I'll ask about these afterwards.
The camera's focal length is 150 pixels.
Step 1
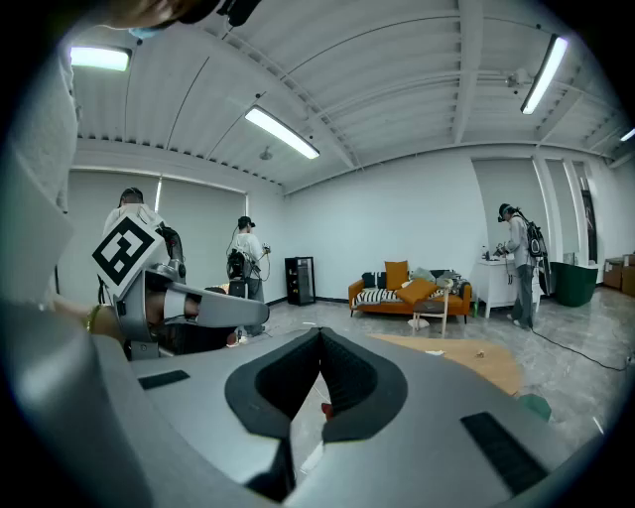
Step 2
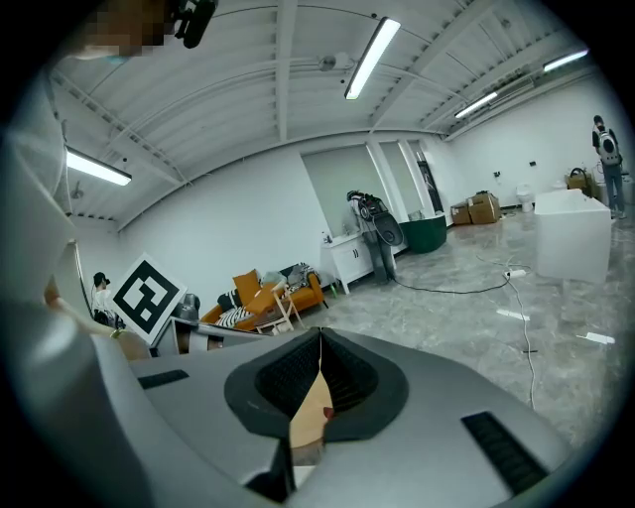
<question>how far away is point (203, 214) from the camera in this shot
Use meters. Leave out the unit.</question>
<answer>2.11</answer>
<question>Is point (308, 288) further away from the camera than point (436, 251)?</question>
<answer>no</answer>
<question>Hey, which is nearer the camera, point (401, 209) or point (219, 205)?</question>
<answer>point (219, 205)</answer>
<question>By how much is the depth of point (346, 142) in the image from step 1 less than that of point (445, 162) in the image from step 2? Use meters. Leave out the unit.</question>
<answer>1.02</answer>
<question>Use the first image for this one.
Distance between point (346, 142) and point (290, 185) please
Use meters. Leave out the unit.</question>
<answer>1.86</answer>
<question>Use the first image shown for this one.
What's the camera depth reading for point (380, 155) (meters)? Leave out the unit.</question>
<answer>2.36</answer>
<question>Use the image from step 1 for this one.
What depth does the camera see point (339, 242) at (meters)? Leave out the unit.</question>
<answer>3.02</answer>
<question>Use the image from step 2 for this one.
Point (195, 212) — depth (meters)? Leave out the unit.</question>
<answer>2.08</answer>
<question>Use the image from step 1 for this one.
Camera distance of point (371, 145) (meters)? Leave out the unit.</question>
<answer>2.23</answer>
